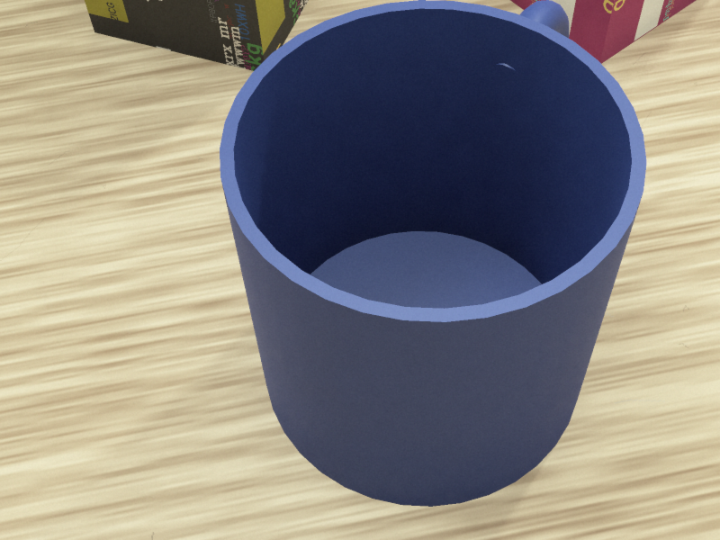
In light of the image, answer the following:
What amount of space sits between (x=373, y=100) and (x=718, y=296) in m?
0.12

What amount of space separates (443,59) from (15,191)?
0.508ft

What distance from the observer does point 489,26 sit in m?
0.24

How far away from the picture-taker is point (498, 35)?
0.782ft

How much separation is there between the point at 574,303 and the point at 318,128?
88 millimetres

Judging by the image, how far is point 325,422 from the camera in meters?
0.24

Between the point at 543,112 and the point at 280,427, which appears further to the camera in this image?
the point at 280,427

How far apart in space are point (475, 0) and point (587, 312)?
0.640 feet

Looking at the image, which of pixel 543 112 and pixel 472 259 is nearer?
pixel 543 112

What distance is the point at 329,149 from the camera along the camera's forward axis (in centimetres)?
26.6

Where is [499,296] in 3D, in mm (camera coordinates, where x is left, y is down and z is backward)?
(-40, 8, -293)

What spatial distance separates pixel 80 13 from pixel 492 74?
191mm

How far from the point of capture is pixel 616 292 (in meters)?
0.30

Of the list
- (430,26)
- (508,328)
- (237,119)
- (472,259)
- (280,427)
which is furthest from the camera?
(472,259)

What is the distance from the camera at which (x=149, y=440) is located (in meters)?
0.28

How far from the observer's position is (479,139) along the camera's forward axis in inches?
10.60

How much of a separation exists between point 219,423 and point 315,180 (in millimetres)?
72

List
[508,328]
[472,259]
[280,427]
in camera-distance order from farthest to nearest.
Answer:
[472,259]
[280,427]
[508,328]

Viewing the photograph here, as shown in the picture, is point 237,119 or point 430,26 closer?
point 237,119

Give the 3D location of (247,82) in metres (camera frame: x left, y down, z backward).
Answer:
(0.025, -0.042, -0.225)

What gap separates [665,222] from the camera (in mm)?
312

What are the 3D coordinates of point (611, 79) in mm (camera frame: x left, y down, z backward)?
(-55, -42, -222)

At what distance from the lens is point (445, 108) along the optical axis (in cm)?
26.3
